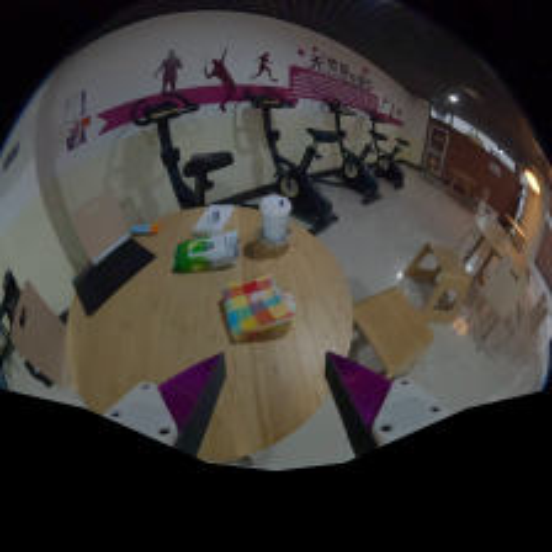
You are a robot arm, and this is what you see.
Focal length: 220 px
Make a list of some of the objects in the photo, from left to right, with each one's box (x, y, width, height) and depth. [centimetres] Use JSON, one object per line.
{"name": "orange and blue object", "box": [131, 224, 29, 13], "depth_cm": 71.9}
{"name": "black exercise bike", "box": [133, 94, 101, 115], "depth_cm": 108.2}
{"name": "green wet wipes pack", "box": [172, 232, 67, 42], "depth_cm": 60.4}
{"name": "white box", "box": [192, 205, 42, 32], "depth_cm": 75.4}
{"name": "colorful checkered cloth", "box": [222, 274, 74, 66], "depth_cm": 45.3}
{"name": "black exercise bike", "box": [244, 89, 96, 145], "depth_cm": 207.1}
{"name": "white cup", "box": [259, 195, 32, 47], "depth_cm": 56.9}
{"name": "black exercise bike", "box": [325, 99, 57, 106], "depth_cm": 267.7}
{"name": "wooden chair", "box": [352, 286, 82, 91], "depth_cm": 85.7}
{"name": "black exercise bike", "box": [360, 111, 49, 79], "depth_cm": 333.5}
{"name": "wooden chair", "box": [404, 244, 67, 79], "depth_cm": 110.6}

